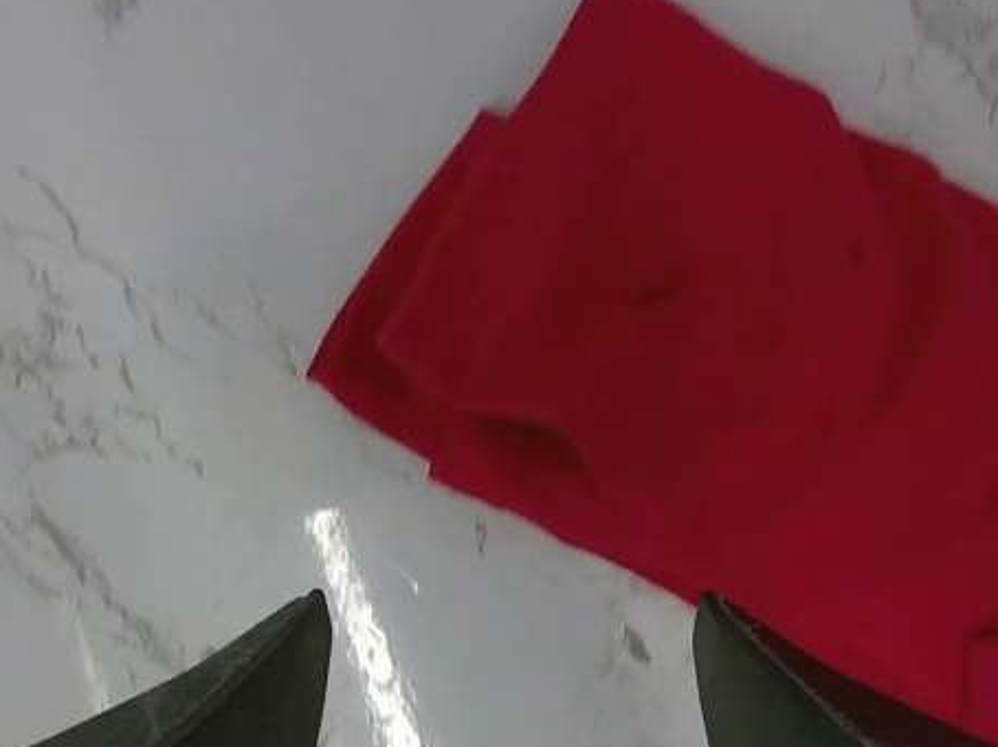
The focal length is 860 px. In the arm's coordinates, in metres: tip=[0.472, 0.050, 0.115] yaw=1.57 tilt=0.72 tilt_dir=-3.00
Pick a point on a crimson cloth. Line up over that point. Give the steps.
Crimson cloth: at (682, 321)
Spot straight below the gripper: (548, 530)
Offset right in the image ≈ 0.034 m
Offset up in the image ≈ 0.054 m
Image right, in the arm's axes = (cos(yaw), sin(yaw)) = (cos(1.57), sin(1.57)) = (0.001, 1.000)
Image up, in the arm's axes = (-sin(yaw), cos(yaw)) = (-1.000, 0.001)
Move = offset right × image right + offset up × image up = 0.034 × (0.001, 1.000) + 0.054 × (-1.000, 0.001) = (-0.054, 0.034) m
Target = tip + move = (0.472, 0.050) + (-0.054, 0.034) = (0.418, 0.084) m
Length of the move = √((-0.054)² + 0.034²) = 0.064 m
Already lined up (within 0.02 m)? 0.064 ≥ 0.02, so no
